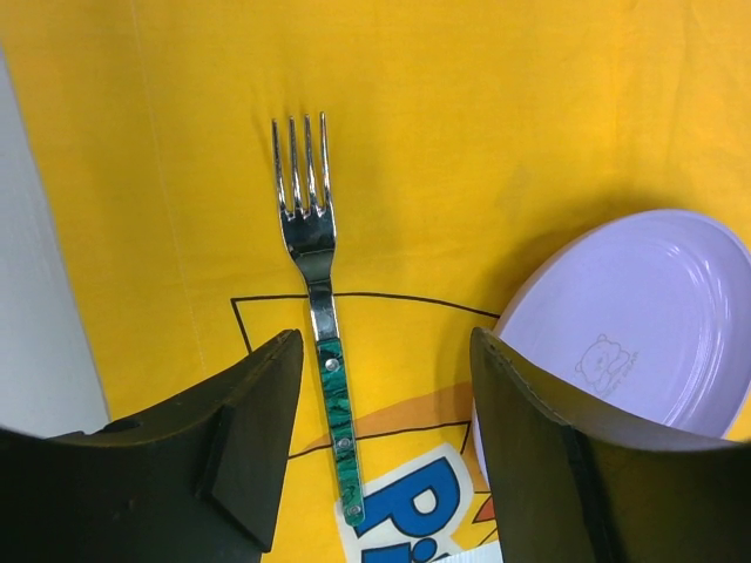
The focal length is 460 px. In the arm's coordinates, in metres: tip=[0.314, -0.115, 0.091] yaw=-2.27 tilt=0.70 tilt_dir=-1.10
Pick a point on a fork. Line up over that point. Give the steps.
Fork: pixel (315, 270)
Spot straight below the gripper: (338, 289)
Offset right in the picture ≈ -0.011 m
Offset up in the picture ≈ 0.010 m
Picture right, in the arm's axes = (cos(yaw), sin(yaw)) = (cos(-2.27), sin(-2.27)) = (-0.644, -0.765)
Picture up, in the arm's axes = (-sin(yaw), cos(yaw)) = (0.765, -0.644)
Move = offset right * picture right + offset up * picture up = -0.011 * (-0.644, -0.765) + 0.010 * (0.765, -0.644) = (0.015, 0.002) m
Target = tip + move = (0.314, -0.115) + (0.015, 0.002) = (0.329, -0.113) m
Length of the move = sqrt(0.015^2 + 0.002^2) = 0.015 m
Lined up already (within 0.02 m)? 0.015 < 0.02, so yes
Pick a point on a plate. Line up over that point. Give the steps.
Plate: pixel (640, 323)
Spot straight below the gripper: (338, 289)
Offset right in the picture ≈ 0.182 m
Offset up in the picture ≈ -0.035 m
Picture right, in the arm's axes = (cos(yaw), sin(yaw)) = (cos(-2.27), sin(-2.27)) = (-0.644, -0.765)
Picture up, in the arm's axes = (-sin(yaw), cos(yaw)) = (0.765, -0.644)
Move = offset right * picture right + offset up * picture up = 0.182 * (-0.644, -0.765) + (-0.035) * (0.765, -0.644) = (-0.144, -0.117) m
Target = tip + move = (0.314, -0.115) + (-0.144, -0.117) = (0.170, -0.232) m
Length of the move = sqrt((-0.144)^2 + (-0.117)^2) = 0.186 m
Lined up already (within 0.02 m)? 0.186 >= 0.02, so no
